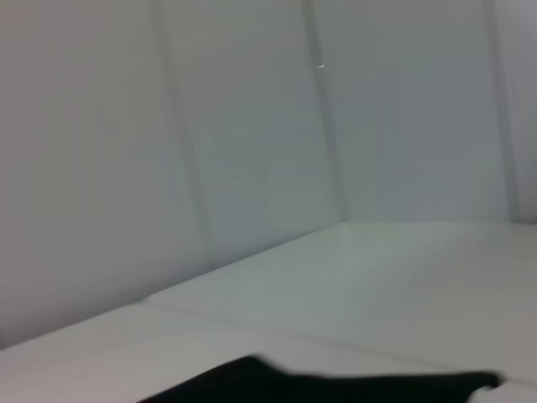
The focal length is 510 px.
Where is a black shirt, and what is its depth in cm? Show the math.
Pixel: (320, 387)
Edges: (188, 379), (504, 379)
Span in pixels = 504 − 188 = 316 px
Actual span ≈ 28.7 cm
Distance = focal length × actual span / span in pixels = 510 × 28.7 / 316 = 46.3 cm
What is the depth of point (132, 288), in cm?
88.8
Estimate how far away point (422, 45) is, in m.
1.018
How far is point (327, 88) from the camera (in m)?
1.204
